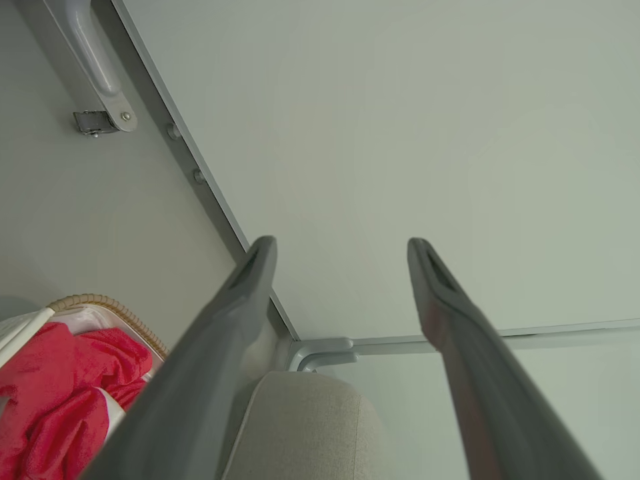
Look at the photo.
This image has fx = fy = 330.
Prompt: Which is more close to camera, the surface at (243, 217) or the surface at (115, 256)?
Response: the surface at (115, 256)

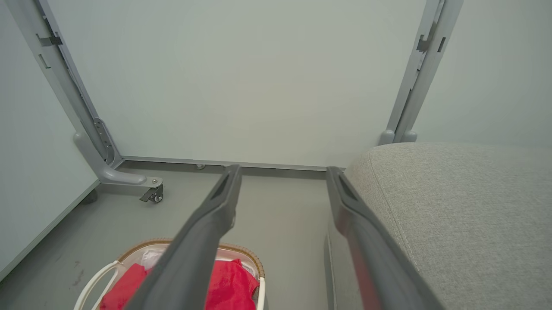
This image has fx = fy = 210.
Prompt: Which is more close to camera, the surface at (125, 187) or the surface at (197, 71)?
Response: the surface at (197, 71)

